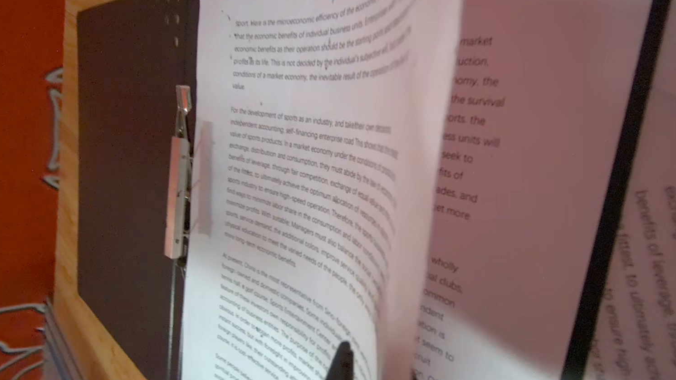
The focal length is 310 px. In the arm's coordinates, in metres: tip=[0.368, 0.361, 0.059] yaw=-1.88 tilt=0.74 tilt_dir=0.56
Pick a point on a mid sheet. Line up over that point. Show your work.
Mid sheet: at (330, 26)
Spot straight below the gripper: (419, 312)
Gap right in the picture ≈ -0.043 m
Gap up in the picture ≈ 0.118 m
Picture right, in the arm's axes = (cos(yaw), sin(yaw)) = (cos(-1.88), sin(-1.88)) = (-0.304, -0.953)
Picture up, in the arm's axes = (-sin(yaw), cos(yaw)) = (0.953, -0.304)
Move = gap right * picture right + gap up * picture up = -0.043 * (-0.304, -0.953) + 0.118 * (0.953, -0.304) = (0.126, 0.005) m
Goal = tip + move = (0.368, 0.361) + (0.126, 0.005) = (0.494, 0.366) m
Distance to move = sqrt(0.126^2 + 0.005^2) = 0.126 m
Lined up already (within 0.02 m)? 0.126 >= 0.02, so no
